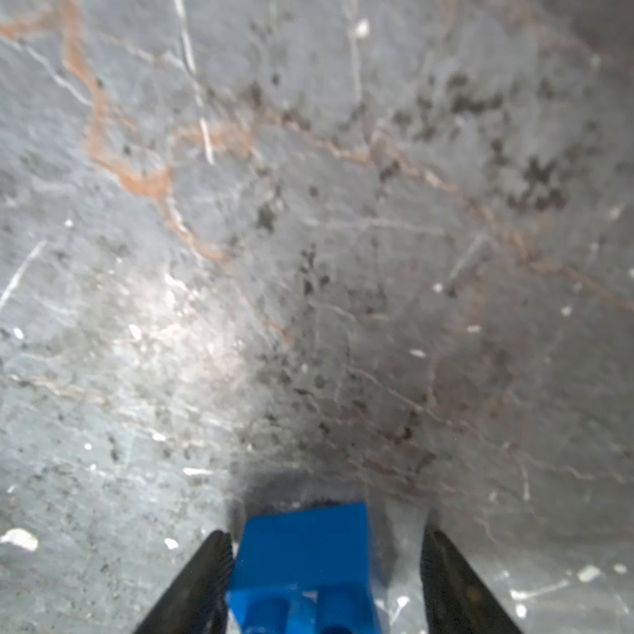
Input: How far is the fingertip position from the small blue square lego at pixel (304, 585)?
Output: about 1.4 cm
